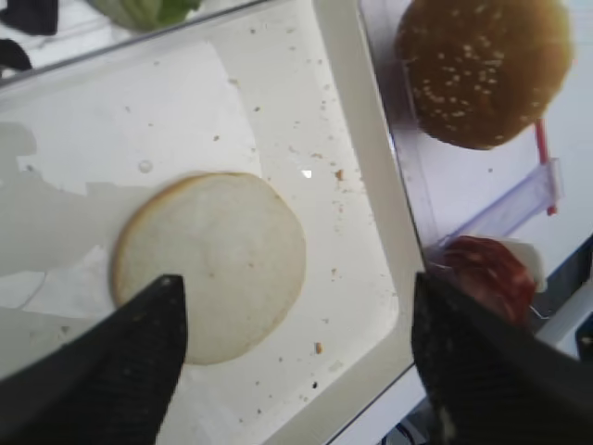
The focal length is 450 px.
Along the camera's viewing axis, the surface at [204, 298] is 9.1in out.
From where the picture was taken, the surface at [278, 108] is about 9.5in away.
The Euclidean distance from the surface at [394, 73] to the surface at [204, 298] measures 6.3in.
Of the surface at [194, 176] and the surface at [380, 75], the camera is farther from the surface at [380, 75].
From where the picture was taken, the surface at [266, 350] is about 10.1in away.
Along the camera's viewing axis, the surface at [114, 238] is 8.0in out.
